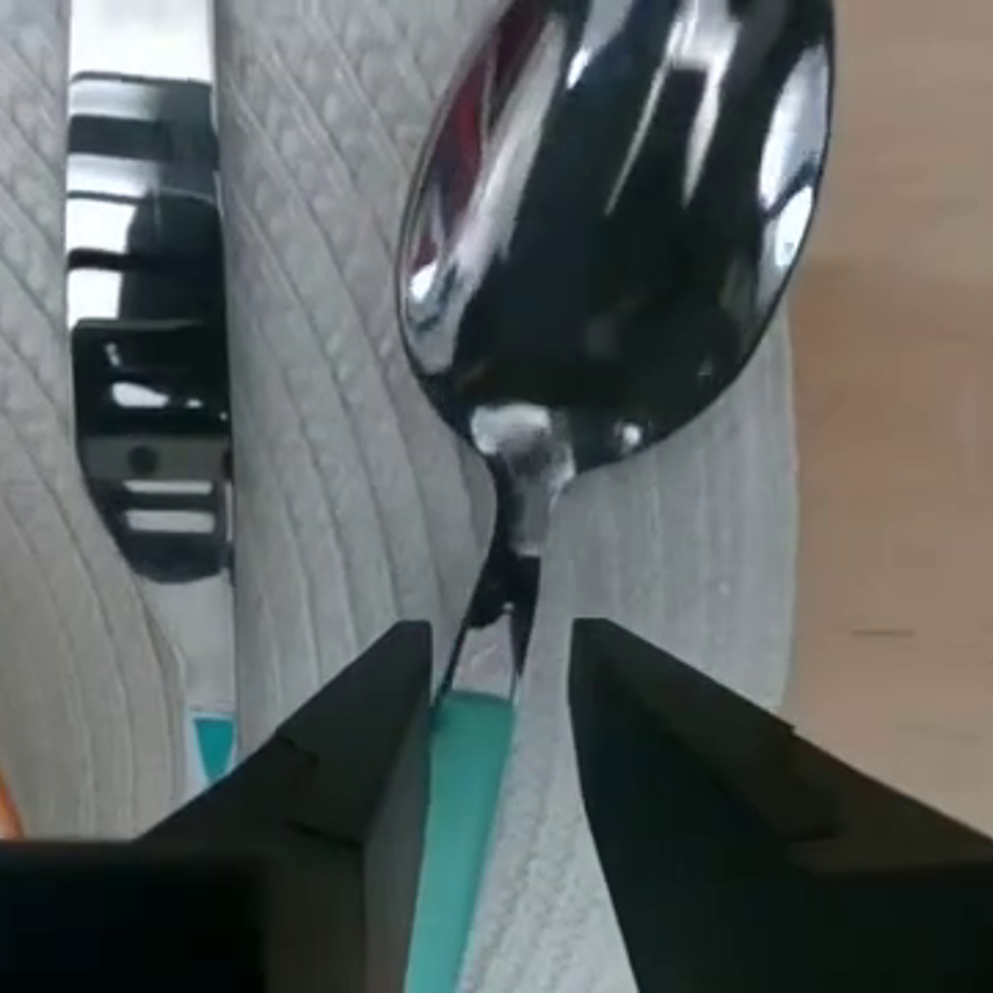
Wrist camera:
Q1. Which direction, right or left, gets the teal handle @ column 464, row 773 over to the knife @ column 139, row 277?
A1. left

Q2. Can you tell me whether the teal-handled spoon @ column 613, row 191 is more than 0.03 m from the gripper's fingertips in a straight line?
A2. Yes.

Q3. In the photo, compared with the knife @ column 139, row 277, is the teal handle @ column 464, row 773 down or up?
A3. down

